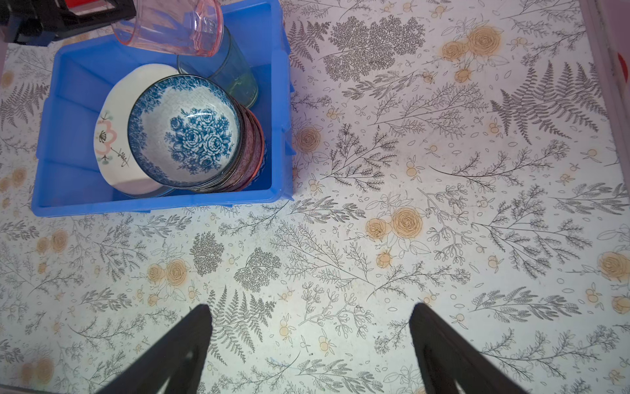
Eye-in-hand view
### Left or right of the claw is the blue-flowered bowl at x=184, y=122?
Left

### up or down, end-effector frame, gripper line to the blue-flowered bowl, how far
Up by 1.4 inches

### left shift needed to align gripper with the cream floral plate at x=121, y=171? True or false?
True

### Tell me whether the jaws would still fall short of the blue-flowered bowl once pushed 13 inches along their axis. True or false?
False

### I'd like the distance from the camera to the cream floral plate at x=121, y=171.
14.1 inches

